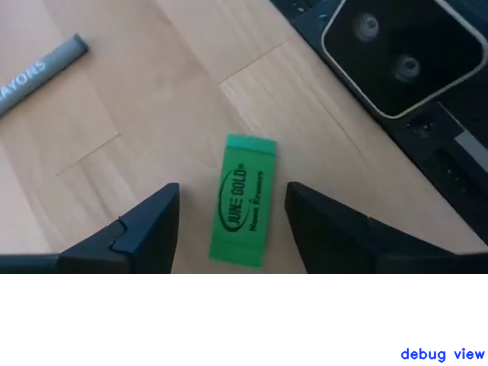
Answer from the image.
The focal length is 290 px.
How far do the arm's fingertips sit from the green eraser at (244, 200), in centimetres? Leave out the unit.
0.8
